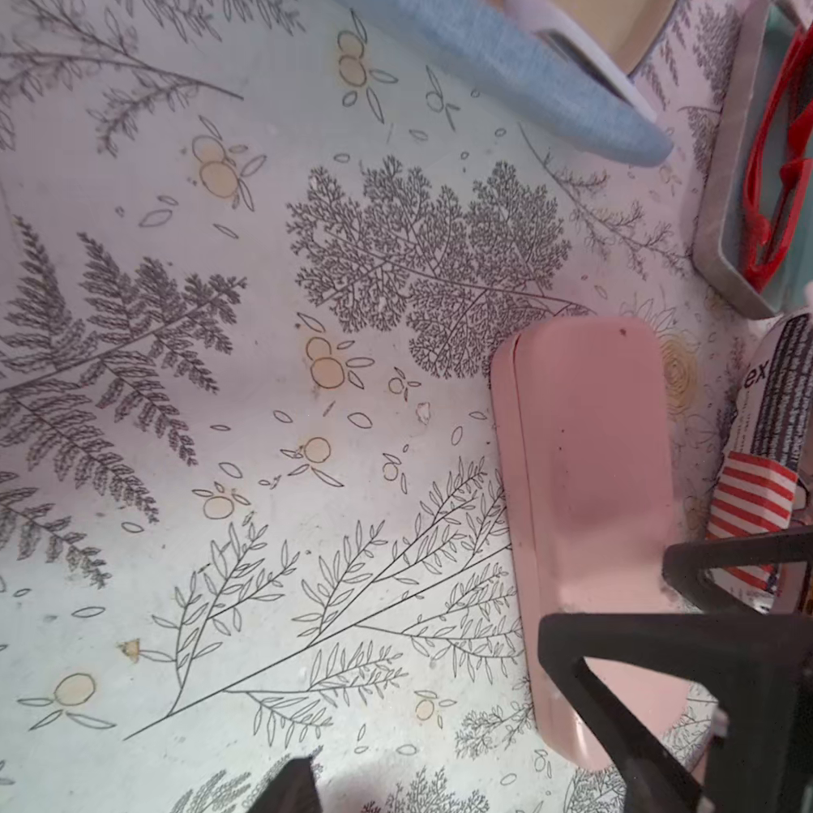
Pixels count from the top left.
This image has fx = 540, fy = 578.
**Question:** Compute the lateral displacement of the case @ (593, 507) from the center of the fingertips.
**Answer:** 4.0 centimeters to the right

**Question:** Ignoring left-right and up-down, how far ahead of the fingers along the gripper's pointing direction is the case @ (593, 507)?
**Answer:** 11.5 centimeters

